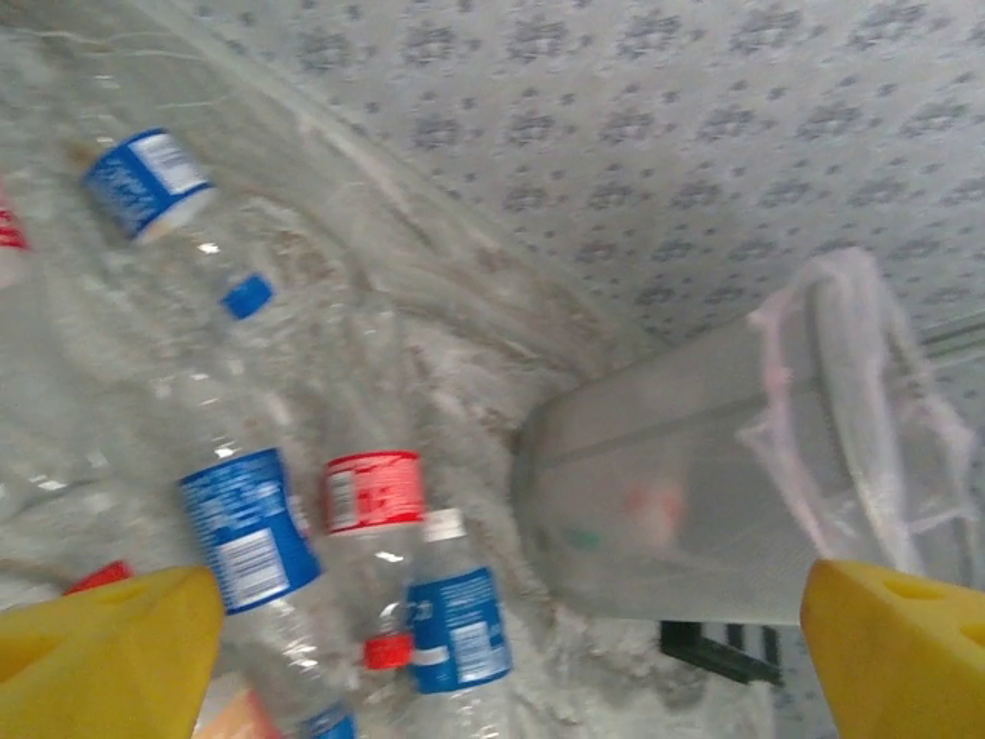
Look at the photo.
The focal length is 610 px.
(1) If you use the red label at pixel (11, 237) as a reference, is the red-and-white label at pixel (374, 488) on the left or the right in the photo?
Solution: right
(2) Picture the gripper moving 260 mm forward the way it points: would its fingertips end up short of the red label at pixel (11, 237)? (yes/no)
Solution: No.
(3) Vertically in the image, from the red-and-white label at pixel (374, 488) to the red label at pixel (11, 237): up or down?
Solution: up
